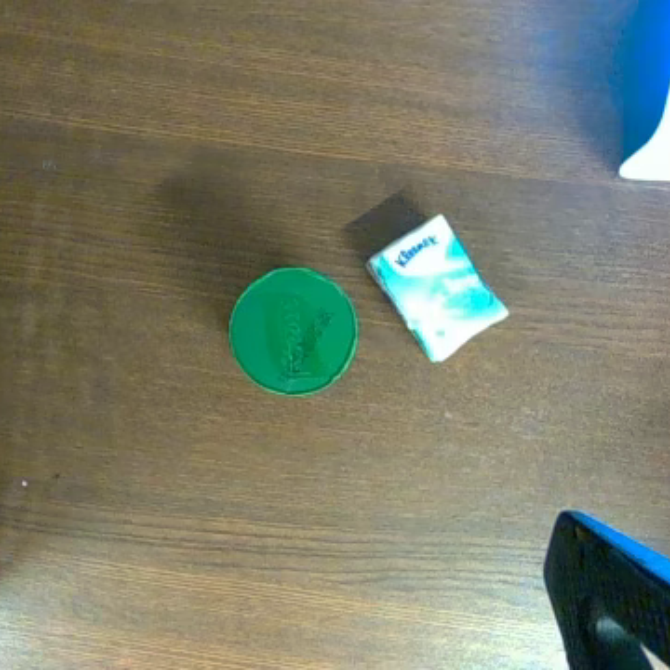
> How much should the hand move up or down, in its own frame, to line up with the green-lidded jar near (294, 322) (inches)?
The gripper should go 2.3 inches down.
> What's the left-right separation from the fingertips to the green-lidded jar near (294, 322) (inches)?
0.8 inches to the right, approximately.
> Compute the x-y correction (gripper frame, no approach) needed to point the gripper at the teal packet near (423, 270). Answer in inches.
Go 4.0 inches to the right and 2.0 inches down.
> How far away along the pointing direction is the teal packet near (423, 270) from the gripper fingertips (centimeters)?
Approximately 27.1 centimeters.
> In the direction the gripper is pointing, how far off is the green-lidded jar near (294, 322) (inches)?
8.3 inches in the pointing direction.
